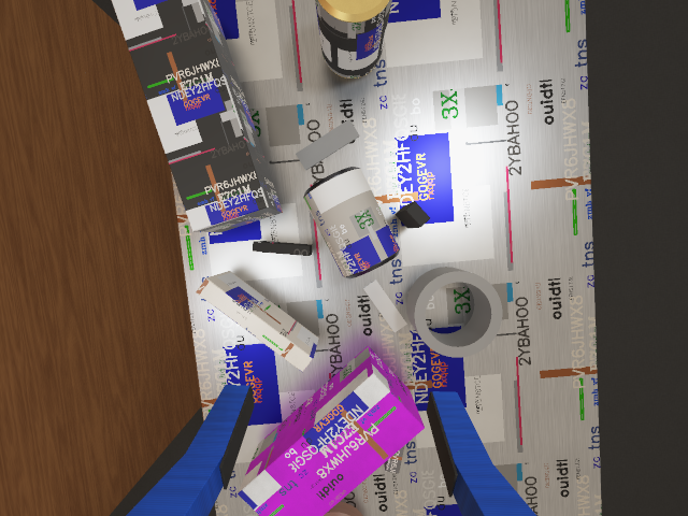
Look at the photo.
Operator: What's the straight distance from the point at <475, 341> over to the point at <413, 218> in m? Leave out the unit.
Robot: 0.16
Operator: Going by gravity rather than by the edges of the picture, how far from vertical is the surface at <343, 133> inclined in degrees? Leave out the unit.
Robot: 90
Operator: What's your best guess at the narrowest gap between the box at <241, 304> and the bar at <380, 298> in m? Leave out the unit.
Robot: 0.09
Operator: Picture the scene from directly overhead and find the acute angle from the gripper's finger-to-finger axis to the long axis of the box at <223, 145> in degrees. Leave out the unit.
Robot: 71
